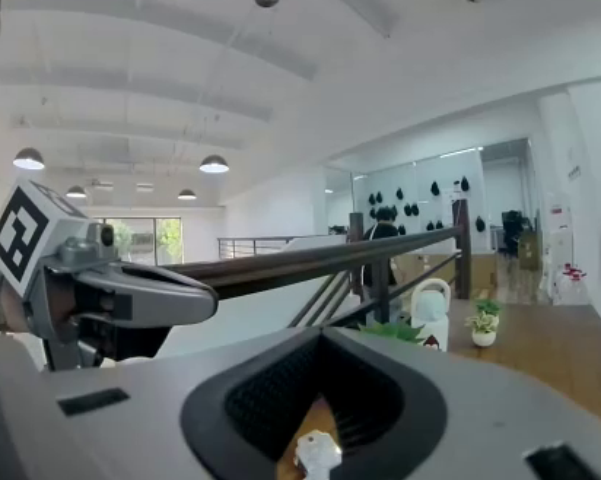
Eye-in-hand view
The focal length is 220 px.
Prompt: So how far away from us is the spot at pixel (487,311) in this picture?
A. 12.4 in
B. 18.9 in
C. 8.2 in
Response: B. 18.9 in

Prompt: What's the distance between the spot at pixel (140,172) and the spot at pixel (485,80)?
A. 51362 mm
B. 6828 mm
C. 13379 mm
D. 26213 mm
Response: B. 6828 mm

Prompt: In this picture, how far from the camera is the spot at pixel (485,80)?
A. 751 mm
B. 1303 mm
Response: B. 1303 mm

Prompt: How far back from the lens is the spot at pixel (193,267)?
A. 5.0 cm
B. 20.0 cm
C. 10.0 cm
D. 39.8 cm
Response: D. 39.8 cm

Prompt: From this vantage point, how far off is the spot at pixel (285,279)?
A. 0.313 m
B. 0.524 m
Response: B. 0.524 m

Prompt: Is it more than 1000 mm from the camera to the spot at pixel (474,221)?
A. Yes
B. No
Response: A. Yes

